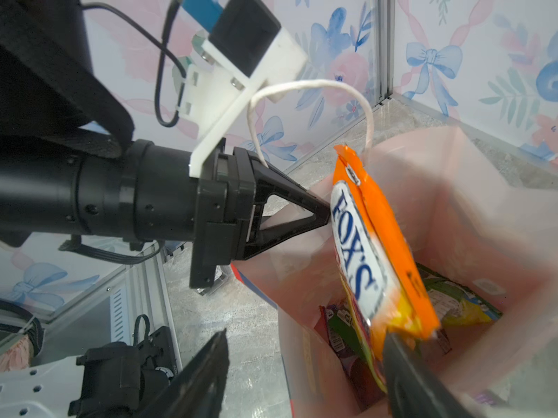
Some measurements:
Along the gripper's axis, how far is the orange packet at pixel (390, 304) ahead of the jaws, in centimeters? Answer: roughly 0.7 centimeters
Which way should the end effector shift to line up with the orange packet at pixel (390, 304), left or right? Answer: right
